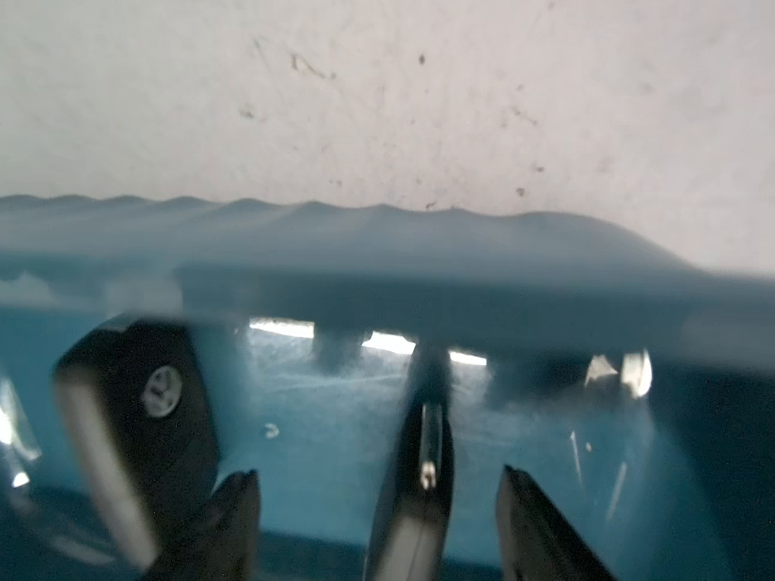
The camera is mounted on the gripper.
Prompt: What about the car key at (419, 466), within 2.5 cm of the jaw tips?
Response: yes

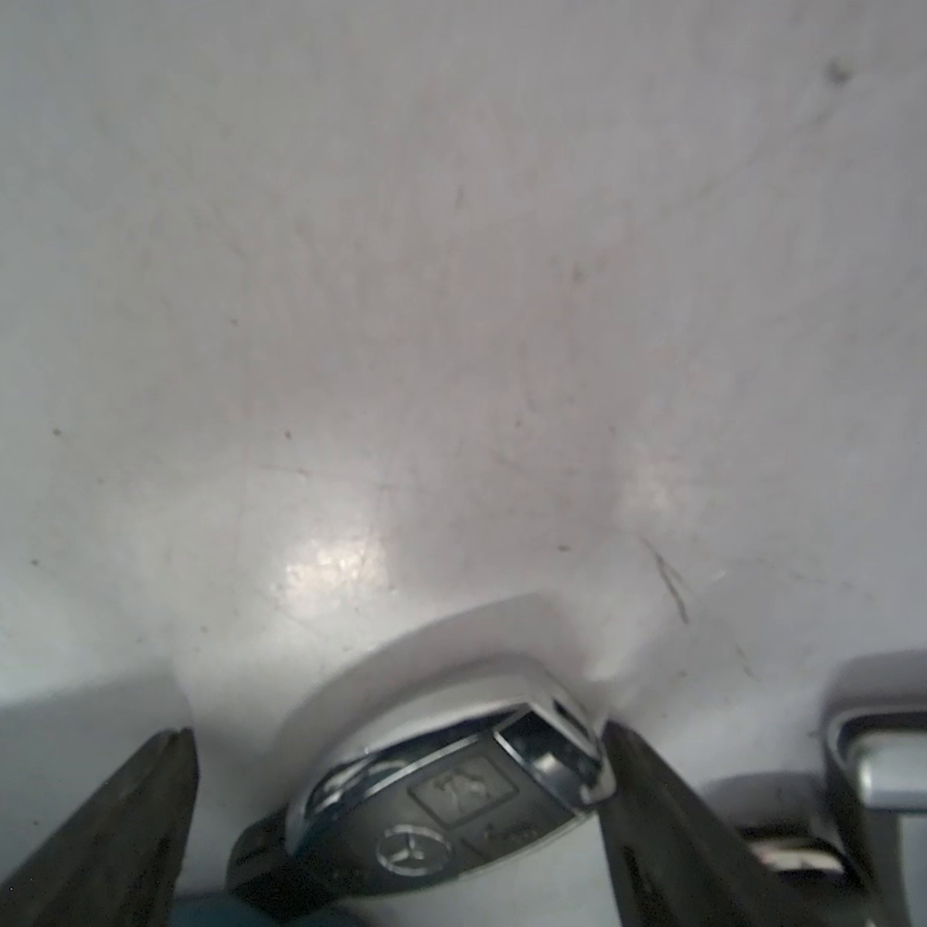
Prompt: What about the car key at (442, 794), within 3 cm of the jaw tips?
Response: yes

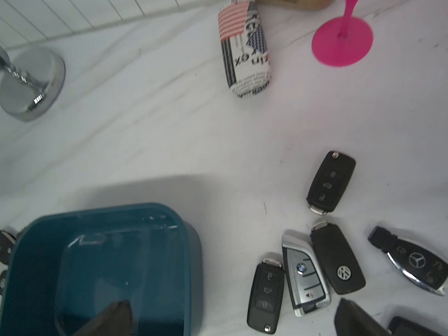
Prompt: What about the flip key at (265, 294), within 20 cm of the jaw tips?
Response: yes

